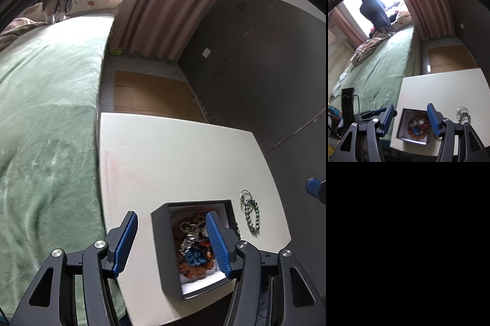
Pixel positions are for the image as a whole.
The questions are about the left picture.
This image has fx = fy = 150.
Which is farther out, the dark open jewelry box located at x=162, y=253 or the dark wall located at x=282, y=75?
It's the dark wall.
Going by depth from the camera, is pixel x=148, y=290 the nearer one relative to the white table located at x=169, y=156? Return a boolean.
true
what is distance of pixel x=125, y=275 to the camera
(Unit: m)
Close to 0.153 m.
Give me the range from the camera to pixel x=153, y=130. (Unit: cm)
Estimated at 28.9 cm.
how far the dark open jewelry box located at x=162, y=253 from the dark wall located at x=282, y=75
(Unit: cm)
About 94.2 cm.
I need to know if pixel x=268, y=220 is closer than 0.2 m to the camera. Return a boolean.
false
